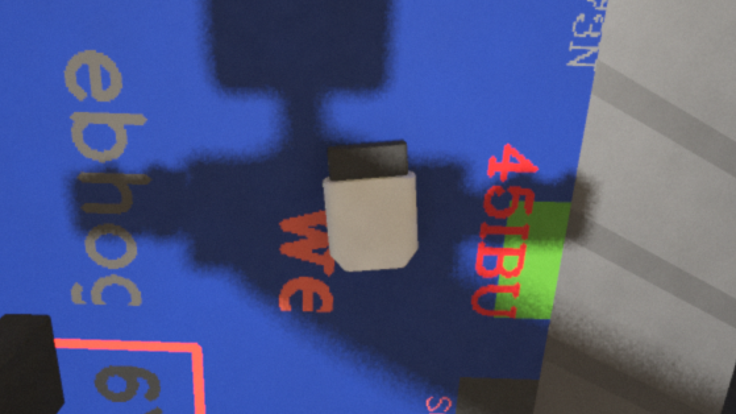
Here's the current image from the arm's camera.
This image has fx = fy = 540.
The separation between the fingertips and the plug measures 95 millimeters.
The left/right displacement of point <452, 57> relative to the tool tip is 28 millimeters right.
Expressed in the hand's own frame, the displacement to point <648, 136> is 95 millimeters right, 15 millimeters up and 107 millimeters forward.
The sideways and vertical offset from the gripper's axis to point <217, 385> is 55 millimeters left and 84 millimeters down.
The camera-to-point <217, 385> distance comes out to 213 millimeters.
